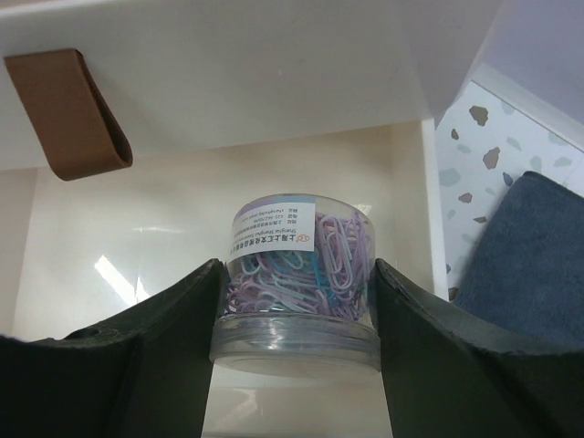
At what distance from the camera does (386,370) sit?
121 millimetres

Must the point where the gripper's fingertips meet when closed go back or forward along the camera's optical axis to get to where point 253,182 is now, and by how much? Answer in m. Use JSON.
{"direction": "forward", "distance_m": 0.071}

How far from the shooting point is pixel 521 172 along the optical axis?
29.2 cm

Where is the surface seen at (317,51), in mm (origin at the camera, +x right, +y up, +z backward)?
(5, 49, -102)

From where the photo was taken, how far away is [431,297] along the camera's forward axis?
101 mm

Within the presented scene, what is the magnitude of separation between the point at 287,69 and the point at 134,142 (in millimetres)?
65

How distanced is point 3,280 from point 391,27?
24.3 centimetres

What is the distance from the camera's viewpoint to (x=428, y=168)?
0.141 metres

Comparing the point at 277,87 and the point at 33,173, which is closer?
the point at 277,87

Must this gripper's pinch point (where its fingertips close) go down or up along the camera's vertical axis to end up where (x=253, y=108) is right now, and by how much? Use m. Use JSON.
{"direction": "up", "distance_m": 0.058}

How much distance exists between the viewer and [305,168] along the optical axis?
0.220m

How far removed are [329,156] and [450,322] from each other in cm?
15.3

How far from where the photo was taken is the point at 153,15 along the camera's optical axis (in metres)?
0.085

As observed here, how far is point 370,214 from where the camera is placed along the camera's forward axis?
20.9cm

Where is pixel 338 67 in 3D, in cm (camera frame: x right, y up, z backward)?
(1.2, 4.8, -10.9)

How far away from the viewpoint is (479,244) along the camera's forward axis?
0.276 metres

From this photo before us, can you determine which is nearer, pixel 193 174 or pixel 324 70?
pixel 324 70

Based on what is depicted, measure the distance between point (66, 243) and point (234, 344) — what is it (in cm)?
17.1

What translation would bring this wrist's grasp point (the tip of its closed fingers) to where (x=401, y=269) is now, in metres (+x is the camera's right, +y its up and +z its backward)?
(0.055, -0.006, -0.038)

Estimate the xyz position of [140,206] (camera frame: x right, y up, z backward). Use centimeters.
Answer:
(-9.9, 1.1, -22.4)

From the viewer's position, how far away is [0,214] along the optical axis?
0.678ft

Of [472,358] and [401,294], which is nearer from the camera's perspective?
[472,358]

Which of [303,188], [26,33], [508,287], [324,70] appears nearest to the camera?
[26,33]

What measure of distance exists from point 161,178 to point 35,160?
0.081 m

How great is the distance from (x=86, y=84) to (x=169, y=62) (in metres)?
0.023

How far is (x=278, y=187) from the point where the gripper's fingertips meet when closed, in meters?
0.080

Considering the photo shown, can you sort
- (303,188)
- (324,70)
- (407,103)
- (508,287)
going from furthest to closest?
(508,287)
(303,188)
(407,103)
(324,70)
